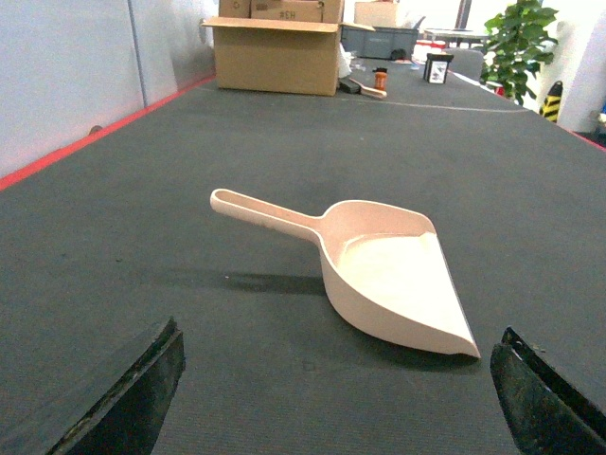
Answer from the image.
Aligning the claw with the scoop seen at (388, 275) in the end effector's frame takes 8.5 cm to the right and 20.9 cm down.
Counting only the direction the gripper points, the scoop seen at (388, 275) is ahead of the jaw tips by 30.0 cm.
